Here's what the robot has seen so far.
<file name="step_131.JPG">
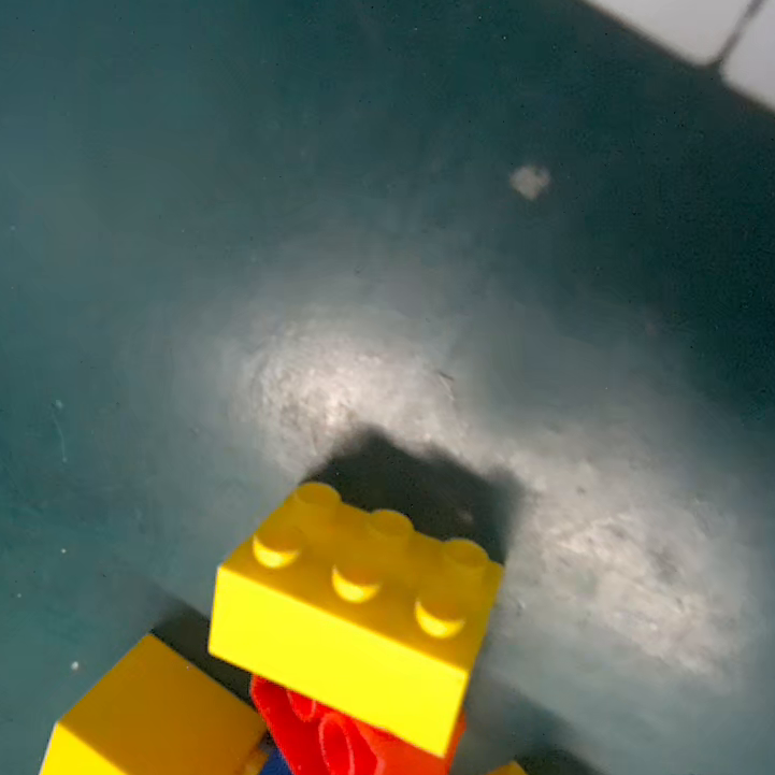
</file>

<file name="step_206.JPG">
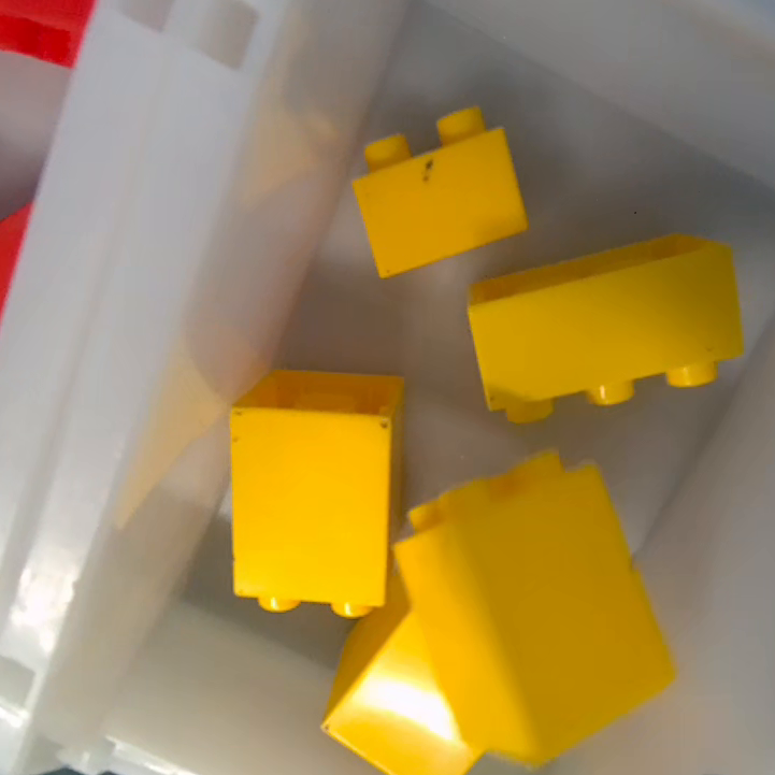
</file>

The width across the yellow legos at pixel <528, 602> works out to 3.7 centimetres.
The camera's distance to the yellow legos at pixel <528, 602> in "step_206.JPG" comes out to 11.7 centimetres.
